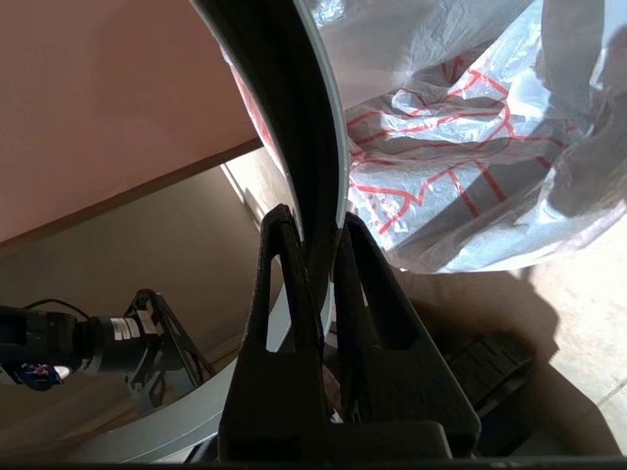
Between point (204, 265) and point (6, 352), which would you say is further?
point (204, 265)

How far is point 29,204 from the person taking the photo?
0.597 m

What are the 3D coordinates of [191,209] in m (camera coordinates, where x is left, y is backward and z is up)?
(0.437, -1.454, 0.092)

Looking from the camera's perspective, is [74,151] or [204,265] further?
[204,265]

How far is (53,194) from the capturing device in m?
0.610

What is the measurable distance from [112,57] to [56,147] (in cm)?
15.4

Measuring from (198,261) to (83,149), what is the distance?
82.8 cm

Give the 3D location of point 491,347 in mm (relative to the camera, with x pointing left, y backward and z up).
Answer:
(-236, -573, -151)

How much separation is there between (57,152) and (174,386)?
0.383 meters

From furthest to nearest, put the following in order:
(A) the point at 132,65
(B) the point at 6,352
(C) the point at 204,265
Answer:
(C) the point at 204,265
(A) the point at 132,65
(B) the point at 6,352

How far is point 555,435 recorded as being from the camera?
23.81 inches

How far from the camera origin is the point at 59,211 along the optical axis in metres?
0.633

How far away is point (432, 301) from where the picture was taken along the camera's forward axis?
0.730 meters

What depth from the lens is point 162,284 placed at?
1330 millimetres

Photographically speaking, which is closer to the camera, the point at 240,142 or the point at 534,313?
the point at 534,313

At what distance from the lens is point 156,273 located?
133.6 cm

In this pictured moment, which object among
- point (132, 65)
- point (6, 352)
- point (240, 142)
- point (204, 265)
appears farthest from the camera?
point (204, 265)

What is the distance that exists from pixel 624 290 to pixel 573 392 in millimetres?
186

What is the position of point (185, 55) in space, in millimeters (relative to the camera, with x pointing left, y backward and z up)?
(193, -612, 269)

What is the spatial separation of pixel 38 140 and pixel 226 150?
0.301 meters

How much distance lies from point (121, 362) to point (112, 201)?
0.263 meters

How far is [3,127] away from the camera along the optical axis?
0.524 metres

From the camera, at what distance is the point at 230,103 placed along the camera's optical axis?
70.4cm
